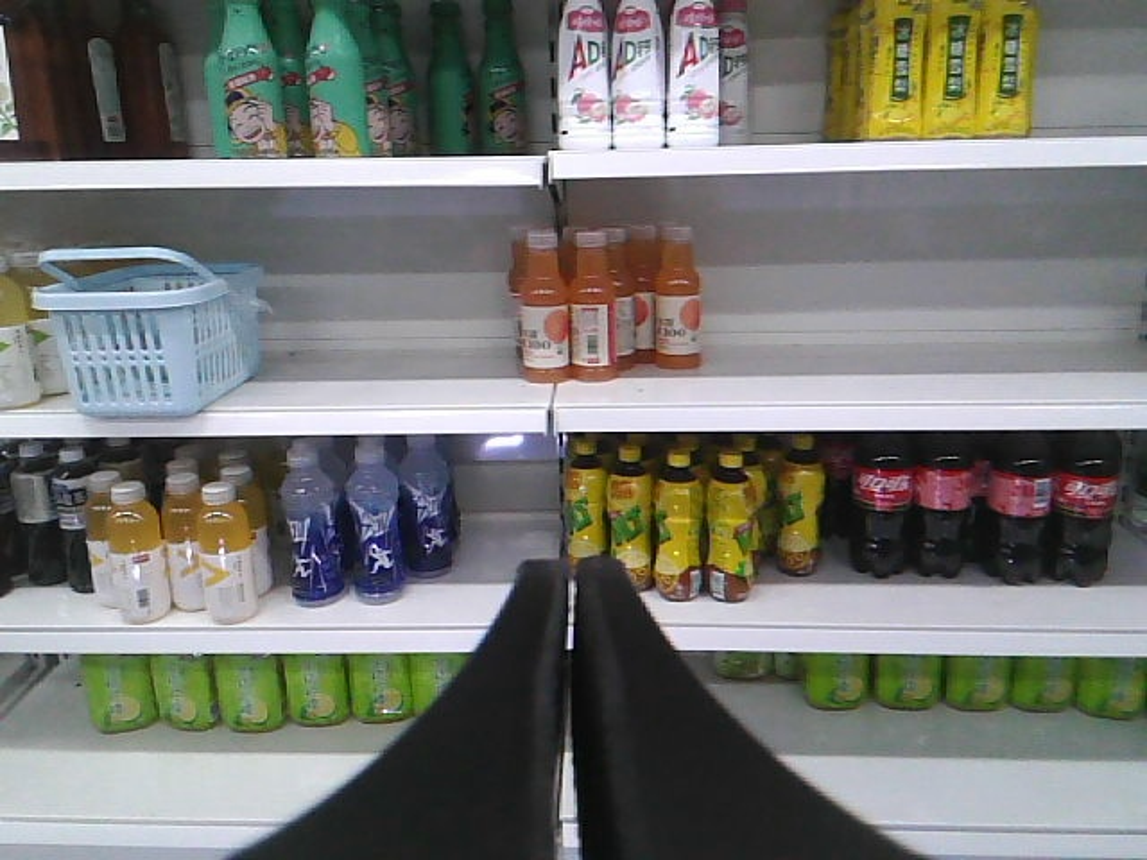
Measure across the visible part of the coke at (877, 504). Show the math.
True size ≈ 6.2 cm
Edge pixels: (853, 503), (909, 506)
Size in pixels = √((909 - 853)² + (506 - 503)²) = 56 px
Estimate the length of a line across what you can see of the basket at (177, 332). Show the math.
True size ≈ 24.6 cm
Edge pixels: (56, 332), (257, 332)
Size in pixels = 257 - 56 = 201 px
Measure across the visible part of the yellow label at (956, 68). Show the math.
True size ≈ 5.7 cm
Edge pixels: (927, 67), (977, 70)
Size in pixels = √((977 - 927)² + (70 - 67)²) = 50 px
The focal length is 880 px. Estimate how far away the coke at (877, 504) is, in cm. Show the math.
Depth = focal length · true size / size in pixels = 880 · 6.2 / 56 = 97.4 cm
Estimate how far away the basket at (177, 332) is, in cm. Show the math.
Depth = focal length · true size / size in pixels = 880 · 24.6 / 201 = 107.7 cm
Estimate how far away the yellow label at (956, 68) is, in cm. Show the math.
Depth = focal length · true size / size in pixels = 880 · 5.7 / 50 = 100.3 cm
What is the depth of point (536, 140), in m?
1.312
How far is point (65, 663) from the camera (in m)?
1.538
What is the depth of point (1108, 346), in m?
1.120
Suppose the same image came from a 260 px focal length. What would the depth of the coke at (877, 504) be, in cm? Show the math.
Depth = focal length · true size / size in pixels = 260 · 6.2 / 56 = 28.8 cm
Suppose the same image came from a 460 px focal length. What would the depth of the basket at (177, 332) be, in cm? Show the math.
Depth = focal length · true size / size in pixels = 460 · 24.6 / 201 = 56.3 cm
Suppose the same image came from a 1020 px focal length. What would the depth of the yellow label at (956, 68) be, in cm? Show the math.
Depth = focal length · true size / size in pixels = 1020 · 5.7 / 50 = 116.3 cm
